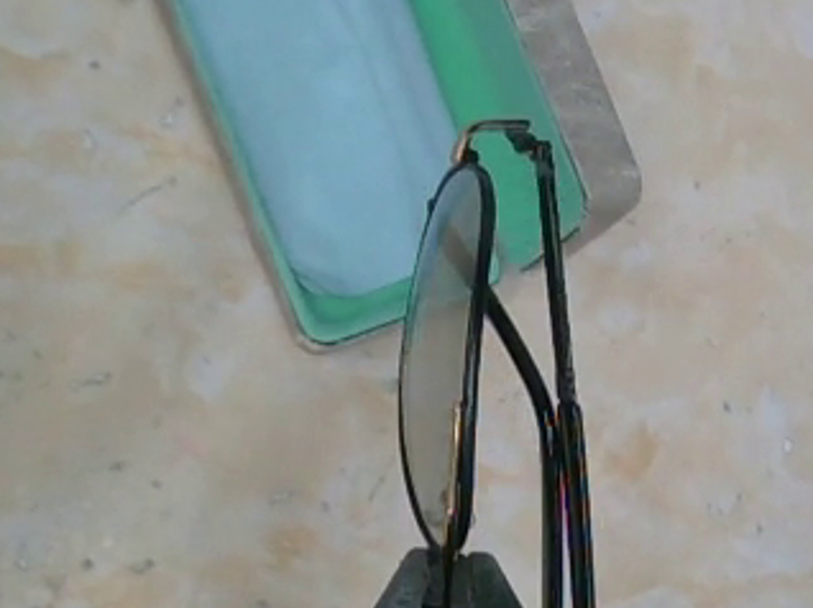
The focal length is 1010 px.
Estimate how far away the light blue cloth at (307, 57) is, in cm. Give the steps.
Real span ~ 6.0 cm
Edge pixels: (218, 91), (413, 19)
Apparent span = sqrt((413 - 218)**2 + (91 - 19)**2) = 208 px
Distance from the camera = focal length * real span / apparent span = 1010 * 6.0 / 208 = 29.1 cm
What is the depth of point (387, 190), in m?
0.301
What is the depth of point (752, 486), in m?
0.335
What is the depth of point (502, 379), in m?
0.313
